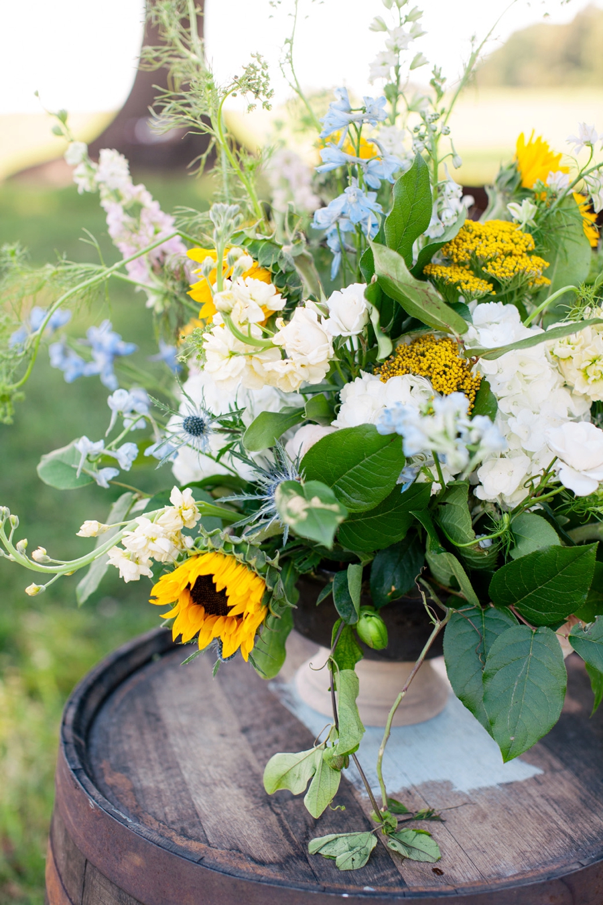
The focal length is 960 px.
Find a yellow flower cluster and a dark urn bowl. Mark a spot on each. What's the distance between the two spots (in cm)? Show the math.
Yellow flower cluster: at (493, 255), depth ≈ 79.8 cm
Dark urn bowl: at (392, 615), depth ≈ 88.7 cm
Difference in the image plane ≈ 32.2 cm
Depth difference = 88.7 - 79.8 = 8.9 cm
Straight-line distance = √(difference in the image plane² + depth difference²) = √(32.2² + 8.9²) = 33.4 cm
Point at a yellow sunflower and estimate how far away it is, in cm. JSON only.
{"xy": [214, 602], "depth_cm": 77.0}
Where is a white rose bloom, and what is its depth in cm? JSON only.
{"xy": [380, 397], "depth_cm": 75.2}
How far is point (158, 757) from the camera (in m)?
0.934
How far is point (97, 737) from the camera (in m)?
0.966
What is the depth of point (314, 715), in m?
1.006
